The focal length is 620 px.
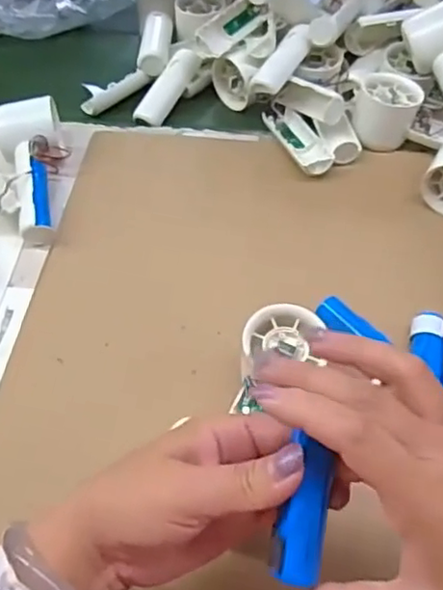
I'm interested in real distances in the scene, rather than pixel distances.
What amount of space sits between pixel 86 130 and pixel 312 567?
1.598 feet

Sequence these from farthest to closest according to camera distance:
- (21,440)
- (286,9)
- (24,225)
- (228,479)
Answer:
1. (286,9)
2. (24,225)
3. (21,440)
4. (228,479)

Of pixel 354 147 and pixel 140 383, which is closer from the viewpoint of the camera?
pixel 140 383

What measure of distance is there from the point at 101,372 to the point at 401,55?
1.401 feet

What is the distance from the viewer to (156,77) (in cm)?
64.5

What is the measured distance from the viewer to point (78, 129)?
62.6cm

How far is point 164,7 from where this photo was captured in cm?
69.5

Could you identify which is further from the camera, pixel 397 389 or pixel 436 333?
pixel 436 333

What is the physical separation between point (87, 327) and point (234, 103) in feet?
0.979

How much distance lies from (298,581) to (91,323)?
0.884 ft

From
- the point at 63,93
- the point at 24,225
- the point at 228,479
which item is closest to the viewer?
the point at 228,479

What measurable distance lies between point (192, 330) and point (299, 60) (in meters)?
0.294

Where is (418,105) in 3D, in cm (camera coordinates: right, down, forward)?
(18.0, -17.4, 56.2)

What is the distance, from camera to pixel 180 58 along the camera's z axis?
633mm

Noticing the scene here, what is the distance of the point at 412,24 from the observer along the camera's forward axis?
573 millimetres

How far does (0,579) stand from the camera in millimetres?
290

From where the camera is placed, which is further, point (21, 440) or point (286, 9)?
point (286, 9)

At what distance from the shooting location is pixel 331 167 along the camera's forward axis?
0.567 meters

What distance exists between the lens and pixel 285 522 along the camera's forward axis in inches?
10.99

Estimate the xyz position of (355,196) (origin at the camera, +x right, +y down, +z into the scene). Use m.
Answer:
(0.121, -0.090, 0.556)

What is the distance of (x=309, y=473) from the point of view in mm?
275

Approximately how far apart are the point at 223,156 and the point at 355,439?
0.353m

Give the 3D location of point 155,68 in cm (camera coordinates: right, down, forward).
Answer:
(-7.0, -24.1, 64.6)
